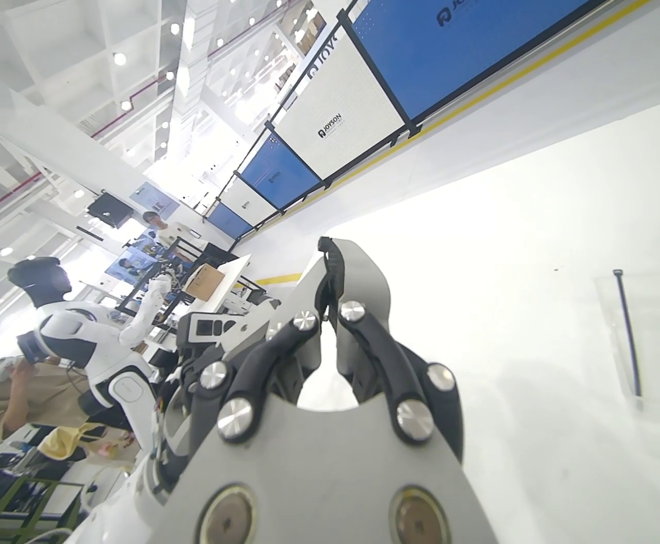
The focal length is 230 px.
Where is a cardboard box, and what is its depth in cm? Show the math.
Position in the image: (204, 280)
Opposite edges: (193, 296), (213, 267)
Apparent size = √((213 − 193)² + (296 − 267)²) = 35 px
Real size ≈ 24.4 cm
Distance from the camera = focal length × real size / apparent size = 230 × 24.4 / 35 = 160.3 cm
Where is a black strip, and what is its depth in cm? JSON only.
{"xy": [342, 16], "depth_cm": 181.4}
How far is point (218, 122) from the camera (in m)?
4.736
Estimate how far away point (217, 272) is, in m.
1.705
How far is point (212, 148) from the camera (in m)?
4.839
